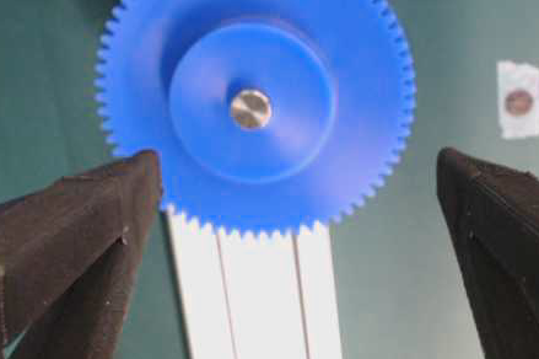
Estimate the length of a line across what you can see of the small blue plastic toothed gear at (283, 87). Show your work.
Physical span ≈ 10.0 cm
Opposite edges: (100, 54), (413, 111)
Span in pixels = √((413 − 100)² + (111 − 54)²) = 318 px
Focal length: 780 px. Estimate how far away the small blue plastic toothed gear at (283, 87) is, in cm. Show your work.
Depth = focal length × physical span ÷ span in pixels = 780 × 10.0 ÷ 318 = 24.5 cm
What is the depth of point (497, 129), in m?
0.324
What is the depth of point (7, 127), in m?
0.326
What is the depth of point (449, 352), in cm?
35.8
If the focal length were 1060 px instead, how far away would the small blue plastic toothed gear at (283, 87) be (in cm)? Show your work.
Depth = focal length × physical span ÷ span in pixels = 1060 × 10.0 ÷ 318 = 33.3 cm
